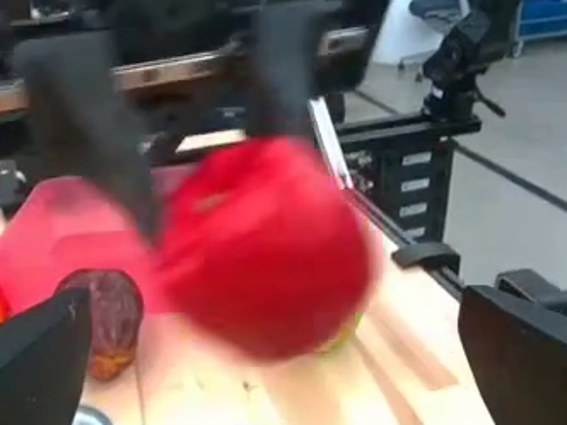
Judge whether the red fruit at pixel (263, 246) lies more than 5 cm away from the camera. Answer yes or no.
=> yes
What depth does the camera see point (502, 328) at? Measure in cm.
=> 10 cm
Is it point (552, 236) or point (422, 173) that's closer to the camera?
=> point (422, 173)
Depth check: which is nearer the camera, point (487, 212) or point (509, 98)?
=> point (487, 212)
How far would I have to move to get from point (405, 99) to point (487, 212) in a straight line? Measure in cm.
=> 135 cm
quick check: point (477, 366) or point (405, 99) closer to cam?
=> point (477, 366)
